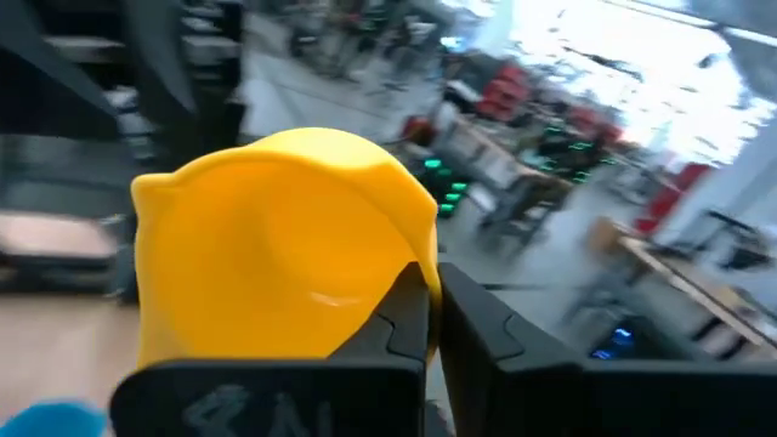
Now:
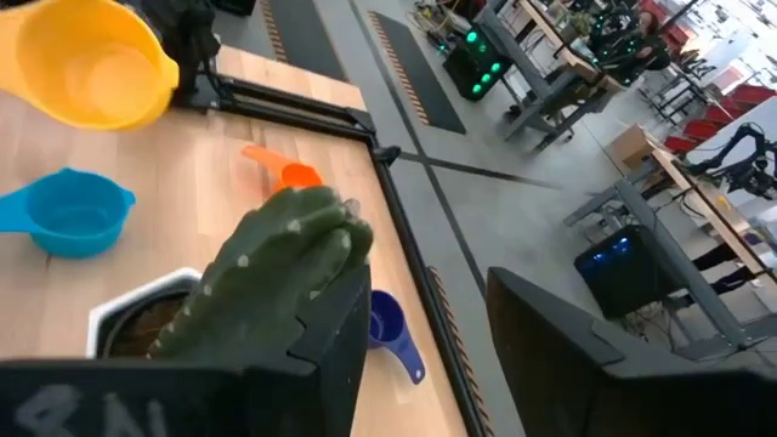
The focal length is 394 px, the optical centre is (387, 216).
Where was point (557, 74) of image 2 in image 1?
[515, 184]
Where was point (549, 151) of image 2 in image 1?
[527, 252]
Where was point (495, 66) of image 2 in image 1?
[458, 185]
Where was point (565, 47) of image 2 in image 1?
[516, 162]
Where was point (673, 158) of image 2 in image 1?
[643, 244]
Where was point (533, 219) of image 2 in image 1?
hidden
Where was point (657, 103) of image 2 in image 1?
[617, 190]
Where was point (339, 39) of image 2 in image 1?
hidden
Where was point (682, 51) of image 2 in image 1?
[623, 143]
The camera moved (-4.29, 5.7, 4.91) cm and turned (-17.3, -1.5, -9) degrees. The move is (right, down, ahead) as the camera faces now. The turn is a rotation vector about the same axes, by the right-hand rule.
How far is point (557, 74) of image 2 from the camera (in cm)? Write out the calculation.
Match in image 1: (515, 184)
Lens distortion: small
Without the rotation = (515, 184) rotated by (17.3, 1.5, 9) degrees = (549, 81)
Disparity in x = 549 − 557 = -8 px, too small to triangulate
Estimated depth ≈ 345.6 cm
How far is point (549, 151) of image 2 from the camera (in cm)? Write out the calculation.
Match in image 1: (527, 252)
Lens distortion: small
Without the rotation = (527, 252) rotated by (17.3, 1.5, 9) degrees = (542, 155)
Disparity in x = 542 − 549 = -7 px, too small to triangulate
Estimated depth ≈ 405.9 cm
